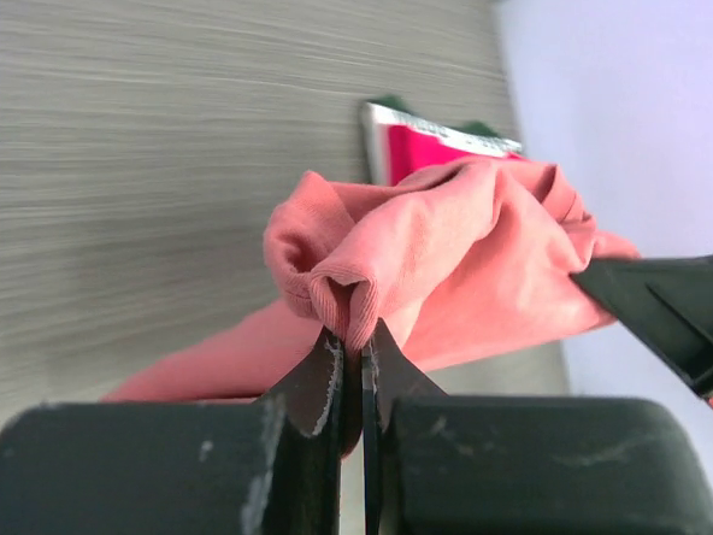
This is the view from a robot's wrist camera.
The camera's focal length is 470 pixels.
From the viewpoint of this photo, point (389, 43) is 53.0 cm away.
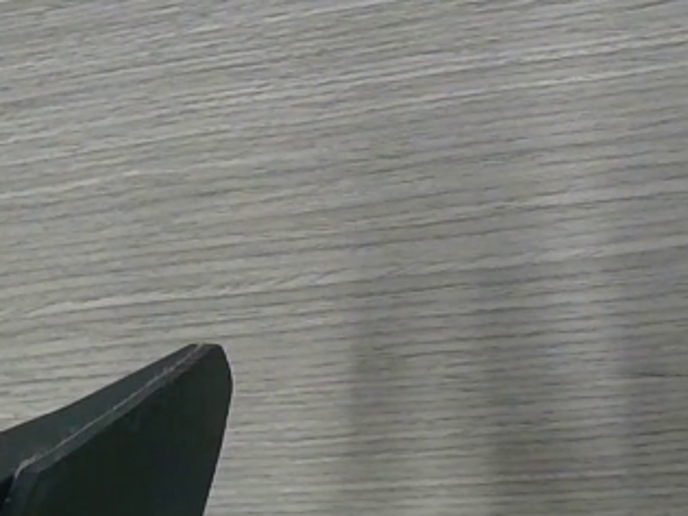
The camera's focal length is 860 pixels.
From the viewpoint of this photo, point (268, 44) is 24.3 cm away.
